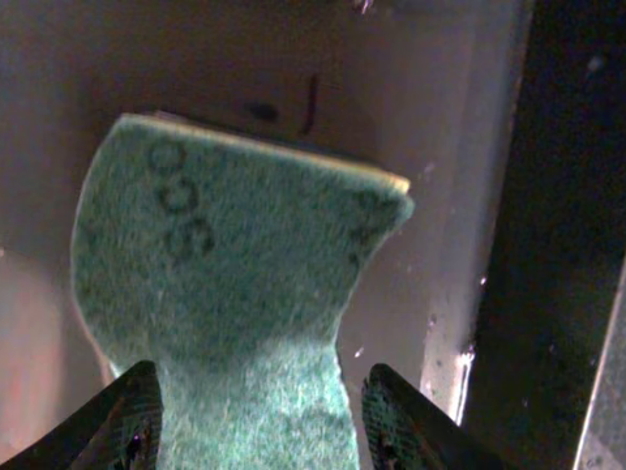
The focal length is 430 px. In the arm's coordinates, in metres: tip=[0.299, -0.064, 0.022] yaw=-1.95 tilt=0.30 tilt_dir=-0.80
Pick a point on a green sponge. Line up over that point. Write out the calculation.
Green sponge: pixel (232, 273)
Going straight down, the gripper lands at: (253, 365)
Error right in the image ≈ -0.005 m
Error up in the image ≈ 0.023 m
Image right, in the arm's axes = (cos(yaw), sin(yaw)) = (cos(-1.95), sin(-1.95)) = (-0.370, -0.929)
Image up, in the arm's axes = (-sin(yaw), cos(yaw)) = (0.929, -0.370)
Move = error right × image right + error up × image up = -0.005 × (-0.370, -0.929) + 0.023 × (0.929, -0.370) = (0.023, -0.004) m
New position = tip + move = (0.299, -0.064) + (0.023, -0.004) = (0.322, -0.068) m
Length of the move = √(0.023² + (-0.004)²) = 0.023 m
Lined up before the move (within 0.02 m)? 0.023 ≥ 0.02, so no
